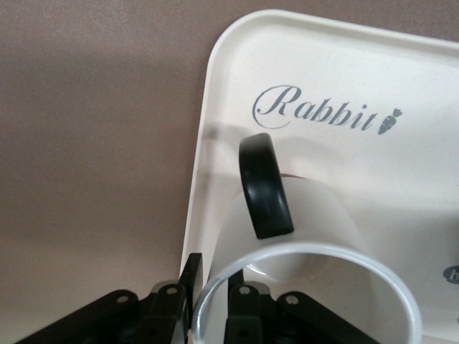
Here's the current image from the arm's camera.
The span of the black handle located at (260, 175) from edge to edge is 16 mm.
